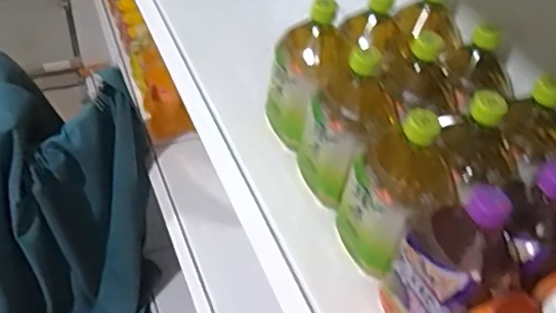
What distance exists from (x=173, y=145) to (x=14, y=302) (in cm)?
60.1

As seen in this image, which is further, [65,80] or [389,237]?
[65,80]

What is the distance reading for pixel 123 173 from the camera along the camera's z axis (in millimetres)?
1297

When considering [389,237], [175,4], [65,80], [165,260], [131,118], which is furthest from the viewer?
[65,80]

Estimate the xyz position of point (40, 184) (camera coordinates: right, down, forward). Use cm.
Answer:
(-50.9, 6.0, 122.9)

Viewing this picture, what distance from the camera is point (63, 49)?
7.698 feet

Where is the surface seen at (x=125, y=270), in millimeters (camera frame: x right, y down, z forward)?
(-387, 288, 1483)

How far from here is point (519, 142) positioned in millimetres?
645

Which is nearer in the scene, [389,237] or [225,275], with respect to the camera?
[389,237]

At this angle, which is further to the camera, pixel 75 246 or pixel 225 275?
pixel 75 246

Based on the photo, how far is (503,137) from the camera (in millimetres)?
648

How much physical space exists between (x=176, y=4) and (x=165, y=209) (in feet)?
1.620

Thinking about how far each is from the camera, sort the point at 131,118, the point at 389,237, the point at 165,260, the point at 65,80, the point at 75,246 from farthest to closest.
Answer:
the point at 65,80, the point at 165,260, the point at 75,246, the point at 131,118, the point at 389,237

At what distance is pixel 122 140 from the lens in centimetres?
124.5

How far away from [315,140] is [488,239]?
21.7 cm

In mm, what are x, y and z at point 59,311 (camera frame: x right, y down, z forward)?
(-583, 413, 1557)

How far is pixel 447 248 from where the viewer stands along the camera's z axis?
0.545m

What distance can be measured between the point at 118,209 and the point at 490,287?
1014mm

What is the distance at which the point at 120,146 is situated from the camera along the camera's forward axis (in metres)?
1.247

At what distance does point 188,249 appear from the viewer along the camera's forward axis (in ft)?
4.171

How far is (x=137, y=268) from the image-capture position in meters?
1.490

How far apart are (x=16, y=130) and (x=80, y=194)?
21.9 cm

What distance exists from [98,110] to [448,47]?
73.1 cm
